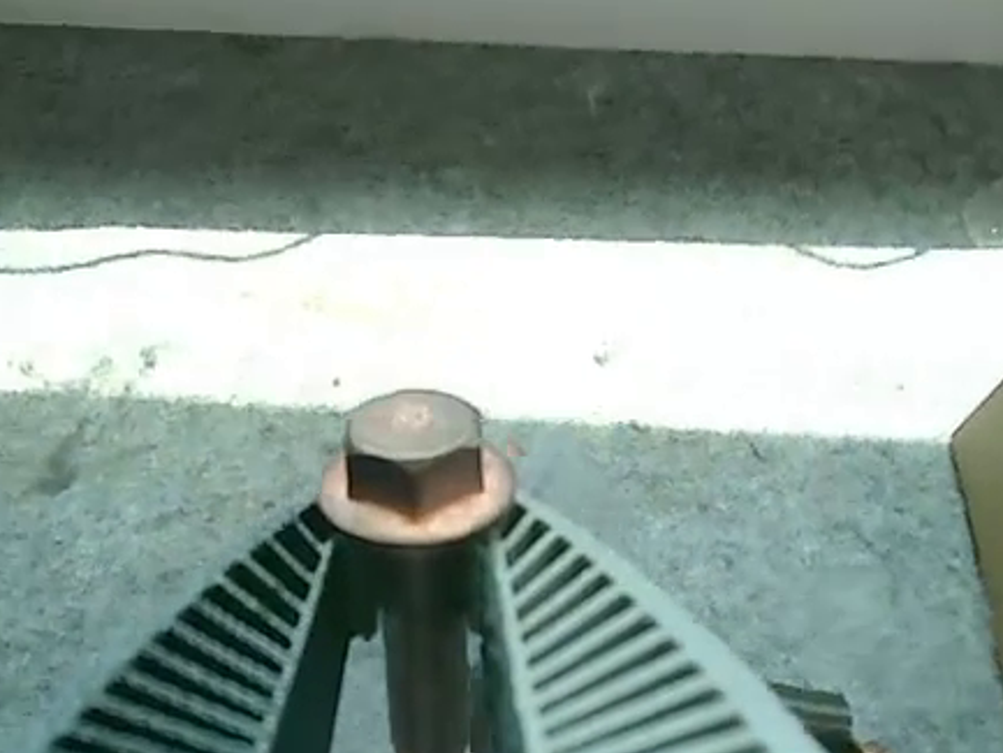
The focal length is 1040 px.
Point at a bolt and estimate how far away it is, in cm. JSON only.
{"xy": [415, 459], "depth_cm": 10.5}
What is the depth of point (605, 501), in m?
0.342
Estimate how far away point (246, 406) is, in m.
0.355
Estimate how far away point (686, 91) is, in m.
0.472
